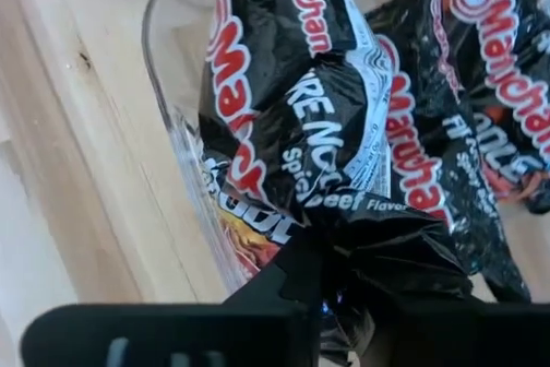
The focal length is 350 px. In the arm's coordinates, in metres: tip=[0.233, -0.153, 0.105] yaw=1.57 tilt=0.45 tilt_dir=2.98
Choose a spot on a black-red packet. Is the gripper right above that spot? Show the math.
Black-red packet: pixel (317, 138)
Where the gripper would land: (338, 232)
Error right in the picture ≈ -0.009 m
Error up in the picture ≈ 0.025 m
Picture right, in the arm's axes = (cos(yaw), sin(yaw)) = (cos(1.57), sin(1.57)) = (0.001, 1.000)
Picture up, in the arm's axes = (-sin(yaw), cos(yaw)) = (-1.000, 0.001)
Move = error right × picture right + error up × picture up = -0.009 × (0.001, 1.000) + 0.025 × (-1.000, 0.001) = (-0.025, -0.009) m
Target = tip + move = (0.233, -0.153) + (-0.025, -0.009) = (0.208, -0.162) m
Distance to move = √((-0.025)² + (-0.009)²) = 0.027 m
Lined up (within 0.02 m)? 0.027 ≥ 0.02, so no
